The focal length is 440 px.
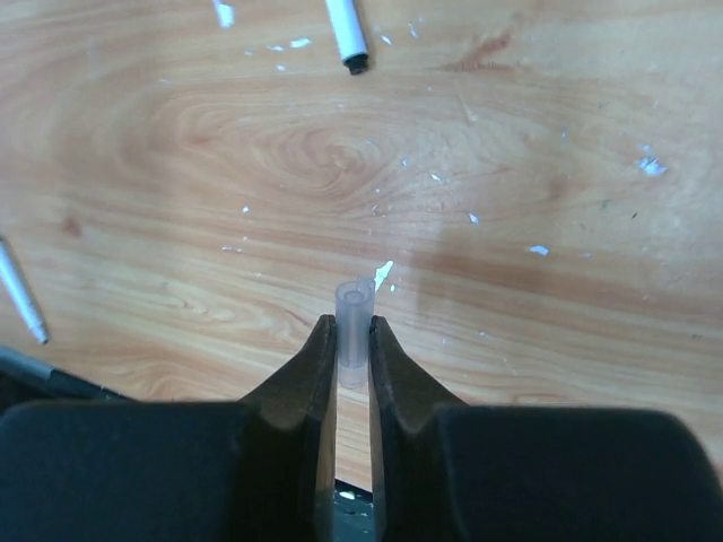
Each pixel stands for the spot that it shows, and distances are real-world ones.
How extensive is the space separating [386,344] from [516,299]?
0.075 m

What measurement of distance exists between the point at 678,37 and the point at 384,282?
0.418 feet

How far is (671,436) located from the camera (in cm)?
3.2

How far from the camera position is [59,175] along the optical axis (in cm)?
27.1

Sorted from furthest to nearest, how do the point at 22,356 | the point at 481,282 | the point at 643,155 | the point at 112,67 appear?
the point at 22,356 → the point at 112,67 → the point at 481,282 → the point at 643,155

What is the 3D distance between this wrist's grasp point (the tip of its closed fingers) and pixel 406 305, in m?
0.048

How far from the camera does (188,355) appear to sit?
0.260 metres

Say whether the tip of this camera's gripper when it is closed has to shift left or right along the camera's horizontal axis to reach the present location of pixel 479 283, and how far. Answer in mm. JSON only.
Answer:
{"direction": "right", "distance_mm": 54}

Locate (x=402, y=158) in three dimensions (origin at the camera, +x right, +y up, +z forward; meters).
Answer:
(0.017, 0.043, 0.173)

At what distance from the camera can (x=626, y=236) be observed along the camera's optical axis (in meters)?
0.146

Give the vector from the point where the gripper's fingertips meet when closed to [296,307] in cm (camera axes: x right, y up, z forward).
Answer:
(-2.4, 0.0, 6.6)

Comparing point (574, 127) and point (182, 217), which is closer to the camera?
point (574, 127)

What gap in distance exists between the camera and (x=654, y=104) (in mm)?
134

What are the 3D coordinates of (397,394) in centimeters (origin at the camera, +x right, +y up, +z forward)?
(0.7, -2.4, 8.3)

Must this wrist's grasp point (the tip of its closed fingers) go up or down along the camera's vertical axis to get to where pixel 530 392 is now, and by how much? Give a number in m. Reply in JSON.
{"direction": "down", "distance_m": 0.030}

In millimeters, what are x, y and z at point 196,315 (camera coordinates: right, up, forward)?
(-92, -27, 248)

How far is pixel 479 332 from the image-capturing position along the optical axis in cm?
17.7

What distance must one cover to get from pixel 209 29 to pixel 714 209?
208 mm

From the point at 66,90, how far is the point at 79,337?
0.163 metres

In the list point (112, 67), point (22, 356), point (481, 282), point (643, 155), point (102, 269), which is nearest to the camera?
point (643, 155)

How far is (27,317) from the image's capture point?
318 millimetres

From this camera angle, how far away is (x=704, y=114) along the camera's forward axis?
0.129 metres

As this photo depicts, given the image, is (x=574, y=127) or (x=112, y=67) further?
(x=112, y=67)

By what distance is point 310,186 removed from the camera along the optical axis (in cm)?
19.4

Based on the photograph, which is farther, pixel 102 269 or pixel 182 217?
pixel 102 269

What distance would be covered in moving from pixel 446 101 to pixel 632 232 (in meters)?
0.078

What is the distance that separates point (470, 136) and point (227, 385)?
0.615 feet
